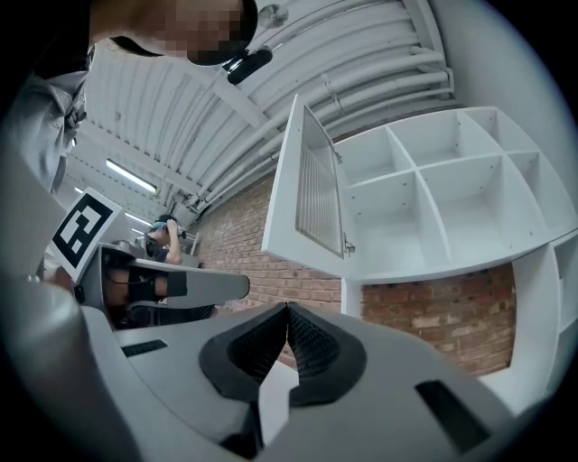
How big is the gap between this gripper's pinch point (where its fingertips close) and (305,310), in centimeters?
2.4

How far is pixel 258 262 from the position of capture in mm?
1080

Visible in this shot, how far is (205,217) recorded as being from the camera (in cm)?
268.4

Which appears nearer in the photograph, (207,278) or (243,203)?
(207,278)

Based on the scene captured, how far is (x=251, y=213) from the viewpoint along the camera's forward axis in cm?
144.0

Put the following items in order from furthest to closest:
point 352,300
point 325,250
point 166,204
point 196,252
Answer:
point 166,204, point 196,252, point 352,300, point 325,250

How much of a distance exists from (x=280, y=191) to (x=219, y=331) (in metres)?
0.178

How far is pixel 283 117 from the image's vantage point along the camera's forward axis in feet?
3.117

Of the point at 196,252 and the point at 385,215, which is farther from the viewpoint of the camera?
the point at 196,252

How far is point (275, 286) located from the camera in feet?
2.914

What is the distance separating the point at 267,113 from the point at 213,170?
1360mm

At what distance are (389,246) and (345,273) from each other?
0.329m

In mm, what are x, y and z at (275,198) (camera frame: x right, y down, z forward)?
(-20, -50, 183)

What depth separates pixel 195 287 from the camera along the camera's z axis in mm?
100

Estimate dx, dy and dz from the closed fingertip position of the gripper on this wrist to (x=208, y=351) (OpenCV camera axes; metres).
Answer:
(-0.029, -0.001, -0.062)

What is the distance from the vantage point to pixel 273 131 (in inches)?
51.40

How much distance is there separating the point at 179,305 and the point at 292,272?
0.795 meters

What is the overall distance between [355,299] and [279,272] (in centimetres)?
57.6

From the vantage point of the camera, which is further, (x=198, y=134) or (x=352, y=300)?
(x=198, y=134)

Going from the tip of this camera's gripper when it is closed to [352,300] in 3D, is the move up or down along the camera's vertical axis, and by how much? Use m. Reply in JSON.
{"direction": "down", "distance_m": 0.159}

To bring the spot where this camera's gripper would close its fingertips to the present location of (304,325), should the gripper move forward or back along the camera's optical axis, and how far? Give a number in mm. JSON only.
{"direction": "back", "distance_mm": 24}

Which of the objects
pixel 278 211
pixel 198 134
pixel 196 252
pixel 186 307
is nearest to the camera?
pixel 186 307

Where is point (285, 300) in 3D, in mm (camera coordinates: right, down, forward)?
(-25, 409, 802)

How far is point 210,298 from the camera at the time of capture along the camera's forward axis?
4.30 inches

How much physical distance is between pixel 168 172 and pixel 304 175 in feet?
9.695

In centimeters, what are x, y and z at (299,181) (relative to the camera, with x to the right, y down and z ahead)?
(1.7, -9.9, 24.1)

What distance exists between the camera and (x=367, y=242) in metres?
0.582
